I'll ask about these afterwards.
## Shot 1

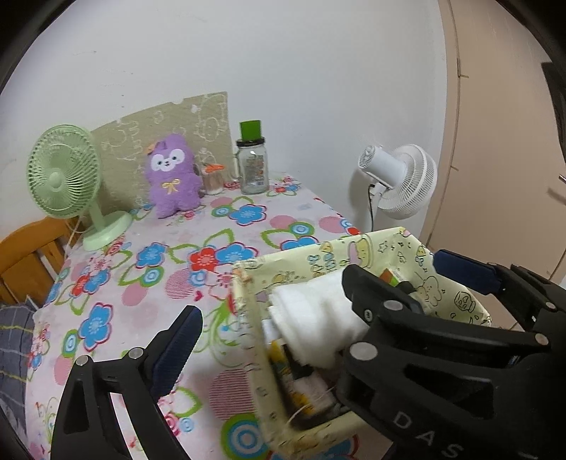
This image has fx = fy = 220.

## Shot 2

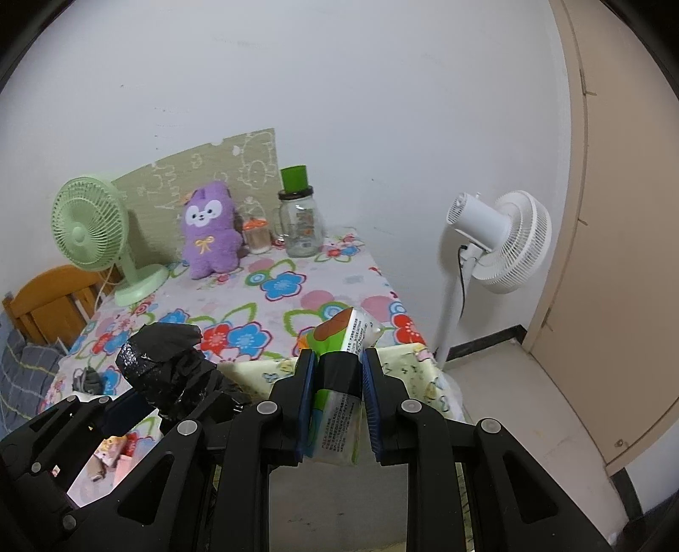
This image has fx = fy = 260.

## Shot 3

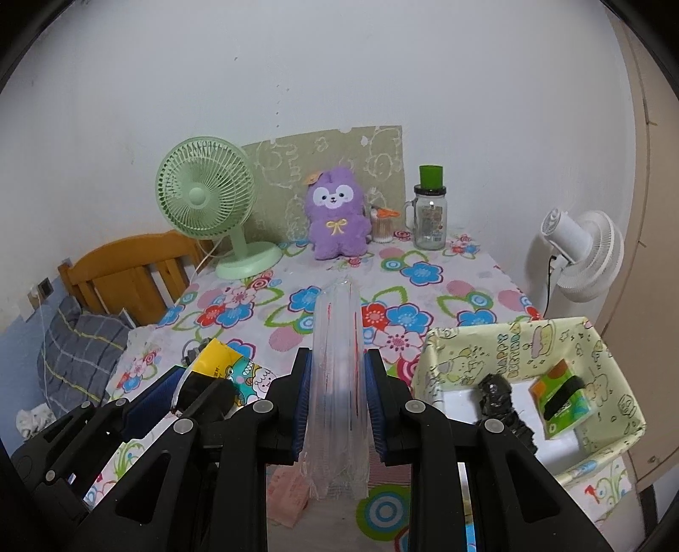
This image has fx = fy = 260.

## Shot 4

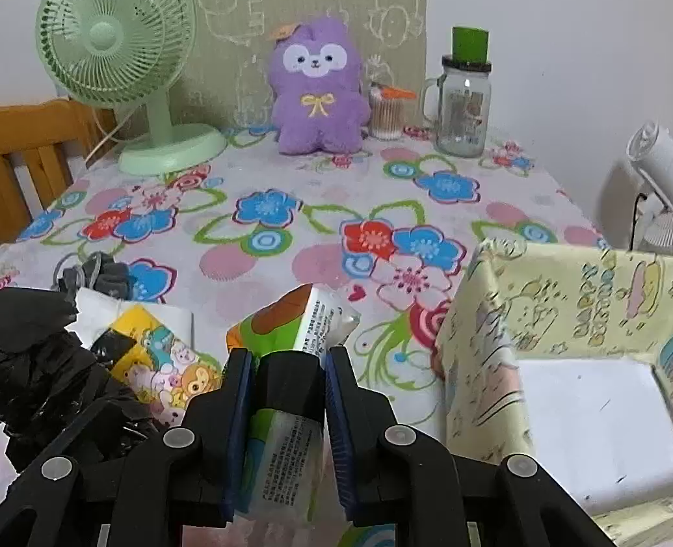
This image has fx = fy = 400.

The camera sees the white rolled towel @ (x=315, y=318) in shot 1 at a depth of 16 cm.
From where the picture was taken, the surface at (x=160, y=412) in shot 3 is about 10 cm away.
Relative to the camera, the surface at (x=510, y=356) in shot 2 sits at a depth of 109 cm.
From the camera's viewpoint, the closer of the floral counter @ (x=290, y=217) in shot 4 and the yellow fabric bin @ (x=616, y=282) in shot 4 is the yellow fabric bin.
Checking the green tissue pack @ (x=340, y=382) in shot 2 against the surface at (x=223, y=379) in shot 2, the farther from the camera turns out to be the surface at (x=223, y=379) in shot 2.
